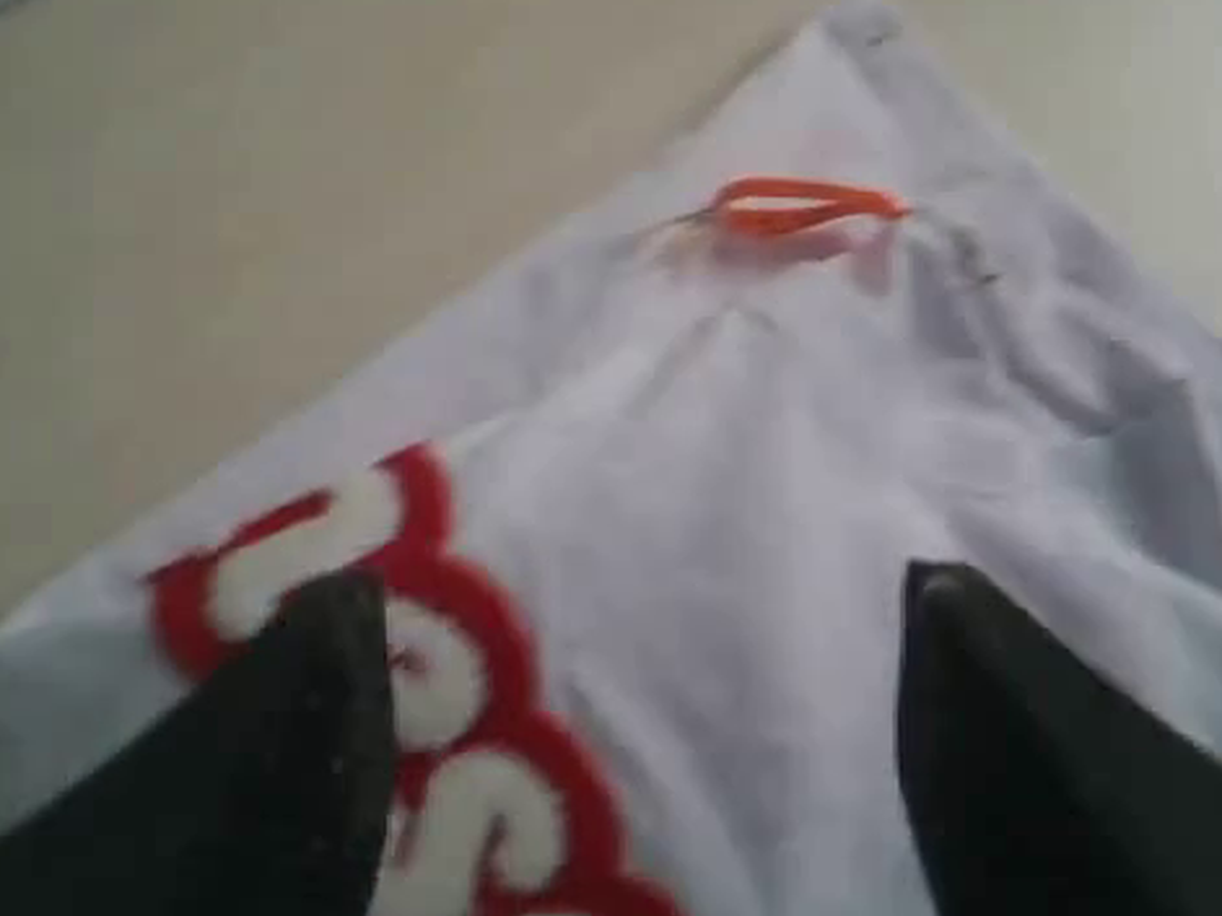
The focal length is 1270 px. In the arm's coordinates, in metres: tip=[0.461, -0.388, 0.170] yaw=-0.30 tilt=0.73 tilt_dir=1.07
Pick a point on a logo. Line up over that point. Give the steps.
Logo: at (486, 753)
Where the gripper would land: (489, 739)
Gap right in the picture ≈ -0.001 m
Gap up in the picture ≈ -0.003 m
Picture right, in the arm's axes = (cos(yaw), sin(yaw)) = (cos(-0.30), sin(-0.30)) = (0.955, -0.296)
Picture up, in the arm's axes = (-sin(yaw), cos(yaw)) = (0.296, 0.955)
Move = gap right × picture right + gap up × picture up = -0.001 × (0.955, -0.296) + (-0.003) × (0.296, 0.955) = (-0.002, -0.003) m
New position = tip + move = (0.461, -0.388) + (-0.002, -0.003) = (0.459, -0.391) m
Distance to move = √((-0.002)² + (-0.003)²) = 0.004 m
Lined up to begin with (within 0.02 m)? 0.004 < 0.02, so yes
